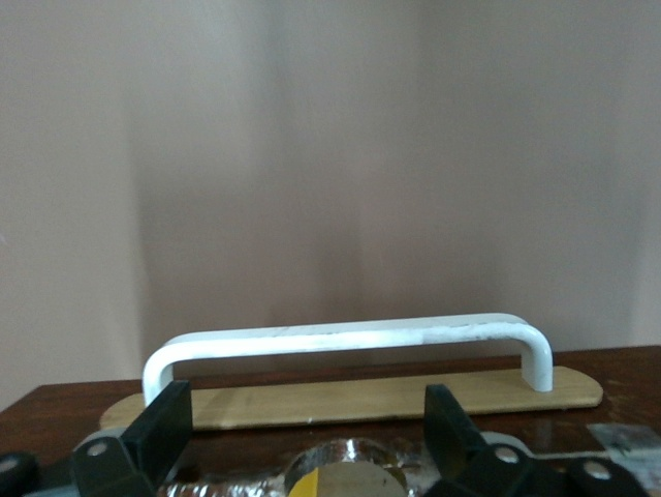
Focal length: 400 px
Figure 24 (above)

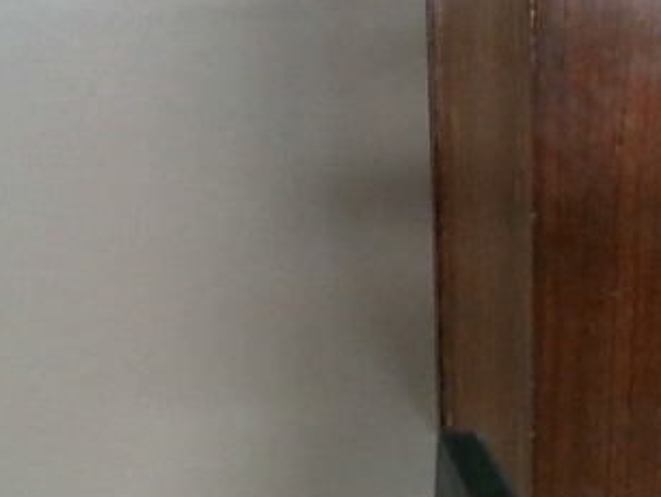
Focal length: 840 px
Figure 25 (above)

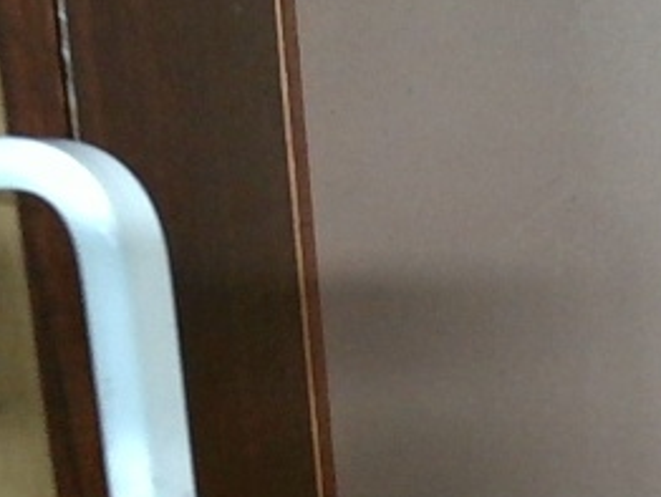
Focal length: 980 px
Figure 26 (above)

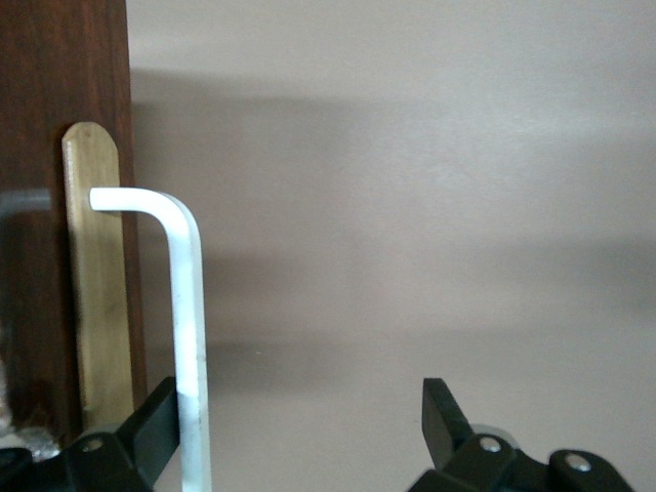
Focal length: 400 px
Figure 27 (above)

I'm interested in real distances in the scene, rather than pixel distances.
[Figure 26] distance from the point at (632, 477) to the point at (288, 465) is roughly 9.7cm
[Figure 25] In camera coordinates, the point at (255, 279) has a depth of 59.9cm.
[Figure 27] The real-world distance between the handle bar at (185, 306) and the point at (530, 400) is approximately 26.5cm.
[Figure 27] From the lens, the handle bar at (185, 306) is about 13.1cm away.
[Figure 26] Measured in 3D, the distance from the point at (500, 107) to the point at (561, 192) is 2.9cm.
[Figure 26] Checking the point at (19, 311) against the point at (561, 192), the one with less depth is the point at (19, 311).
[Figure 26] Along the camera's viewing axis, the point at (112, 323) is 14.1cm out.
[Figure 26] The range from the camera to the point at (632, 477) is 26.5cm.
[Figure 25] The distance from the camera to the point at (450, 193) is 54.0cm.
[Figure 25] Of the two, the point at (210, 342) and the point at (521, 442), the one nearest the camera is the point at (521, 442).
